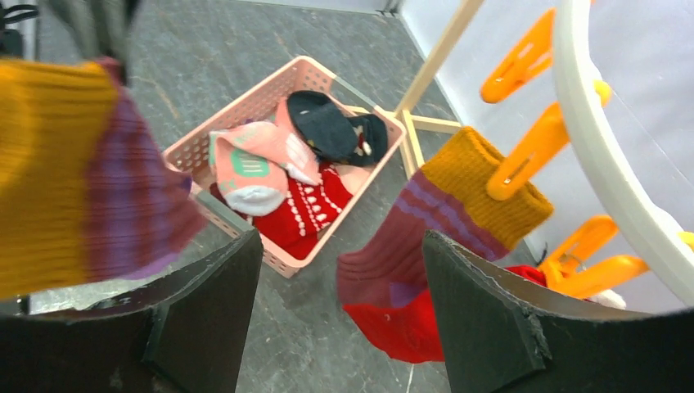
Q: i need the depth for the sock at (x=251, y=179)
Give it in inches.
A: Approximately 16.4 inches.
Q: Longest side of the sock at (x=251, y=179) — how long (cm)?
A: Probably 10.0 centimeters.
